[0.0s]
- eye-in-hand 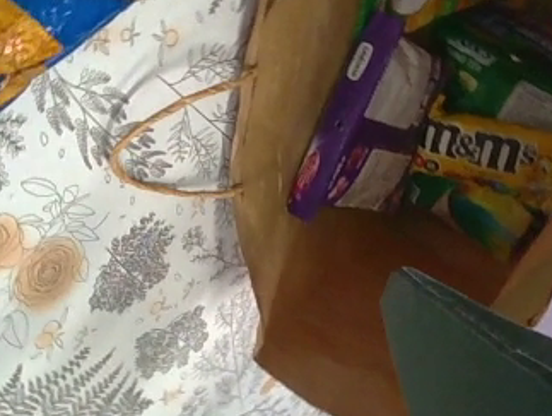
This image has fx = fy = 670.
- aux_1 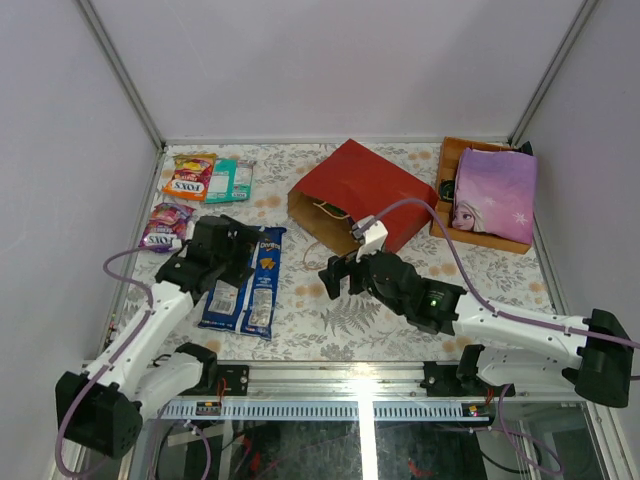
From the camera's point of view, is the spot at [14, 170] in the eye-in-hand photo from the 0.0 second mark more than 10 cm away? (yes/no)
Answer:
yes
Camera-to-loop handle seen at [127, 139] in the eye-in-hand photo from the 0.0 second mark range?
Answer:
~31.3 cm
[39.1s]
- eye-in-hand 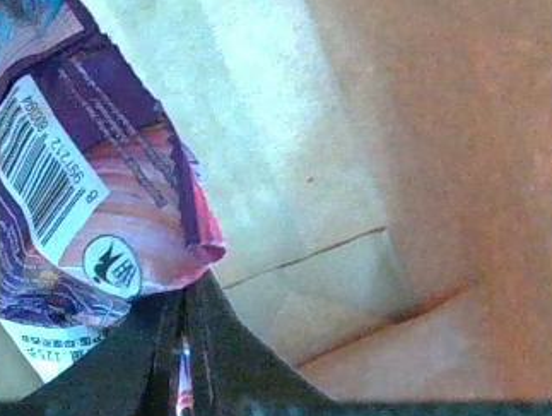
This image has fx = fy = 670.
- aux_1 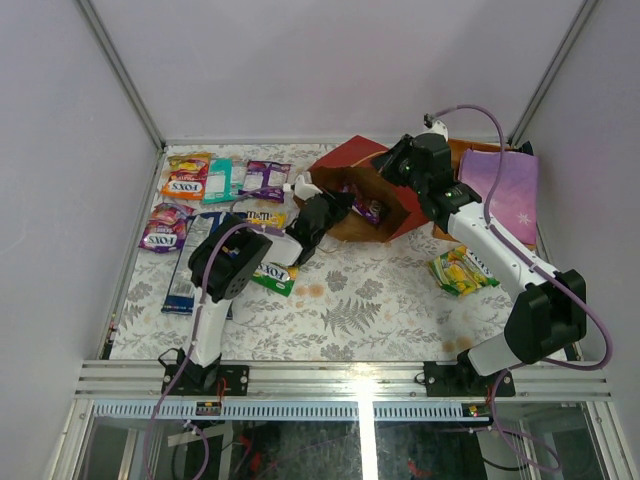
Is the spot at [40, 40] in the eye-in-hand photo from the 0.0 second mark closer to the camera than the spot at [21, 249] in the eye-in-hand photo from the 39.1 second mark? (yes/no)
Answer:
no
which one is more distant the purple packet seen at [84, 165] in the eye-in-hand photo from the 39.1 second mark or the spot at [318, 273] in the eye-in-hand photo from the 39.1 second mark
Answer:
the spot at [318, 273] in the eye-in-hand photo from the 39.1 second mark
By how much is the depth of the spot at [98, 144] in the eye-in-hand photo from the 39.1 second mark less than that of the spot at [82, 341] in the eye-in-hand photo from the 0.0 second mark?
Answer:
24.0 cm
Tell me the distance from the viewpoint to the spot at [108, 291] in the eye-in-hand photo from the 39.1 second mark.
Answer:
~11.9 cm
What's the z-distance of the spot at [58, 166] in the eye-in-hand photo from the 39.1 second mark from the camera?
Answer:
~12.0 cm
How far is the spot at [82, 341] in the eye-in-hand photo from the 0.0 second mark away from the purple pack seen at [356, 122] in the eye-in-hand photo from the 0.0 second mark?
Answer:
~21.2 cm
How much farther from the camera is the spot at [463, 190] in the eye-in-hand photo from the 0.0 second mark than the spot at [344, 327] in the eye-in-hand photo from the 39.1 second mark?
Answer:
17.3 cm
